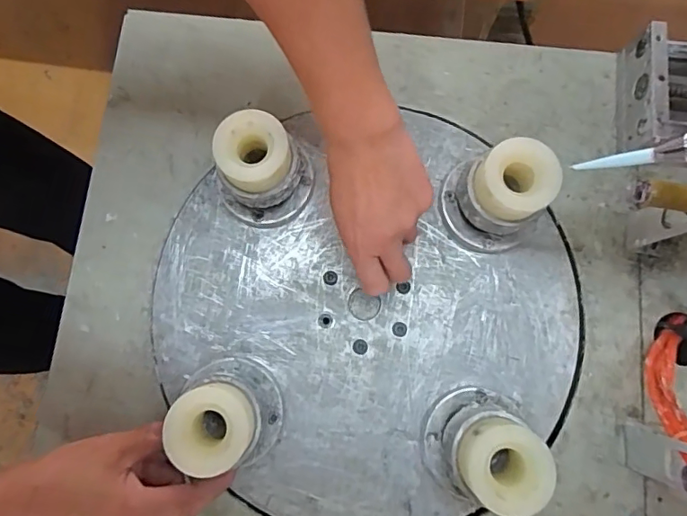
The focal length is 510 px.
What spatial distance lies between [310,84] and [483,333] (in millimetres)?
245

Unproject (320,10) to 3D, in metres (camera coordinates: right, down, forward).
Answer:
(-0.012, -0.126, 0.251)

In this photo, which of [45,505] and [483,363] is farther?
[483,363]

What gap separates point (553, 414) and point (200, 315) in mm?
292

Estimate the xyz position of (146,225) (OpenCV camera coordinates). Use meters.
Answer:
(-0.168, -0.029, 0.430)

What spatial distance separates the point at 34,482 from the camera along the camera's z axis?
0.324 metres

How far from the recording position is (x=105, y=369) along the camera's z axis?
0.413 meters

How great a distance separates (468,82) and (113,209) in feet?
1.089

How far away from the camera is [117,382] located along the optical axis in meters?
0.410

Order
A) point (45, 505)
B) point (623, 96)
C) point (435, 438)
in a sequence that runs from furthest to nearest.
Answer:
point (623, 96)
point (435, 438)
point (45, 505)

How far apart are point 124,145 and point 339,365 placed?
0.879 ft

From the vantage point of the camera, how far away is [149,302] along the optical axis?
423mm

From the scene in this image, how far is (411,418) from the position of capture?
0.412 m

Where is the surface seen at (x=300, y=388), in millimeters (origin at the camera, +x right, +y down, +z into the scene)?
(-35, 103, 415)

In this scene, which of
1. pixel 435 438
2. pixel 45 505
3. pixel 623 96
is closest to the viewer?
pixel 45 505

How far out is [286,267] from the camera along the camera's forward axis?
42.8 centimetres

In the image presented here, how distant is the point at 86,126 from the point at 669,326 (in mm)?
1404

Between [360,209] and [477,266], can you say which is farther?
[477,266]

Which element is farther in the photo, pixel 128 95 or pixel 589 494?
pixel 128 95

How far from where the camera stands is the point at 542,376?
41.9 cm

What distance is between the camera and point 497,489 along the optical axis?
1.064ft

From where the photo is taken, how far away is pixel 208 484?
1.170 feet
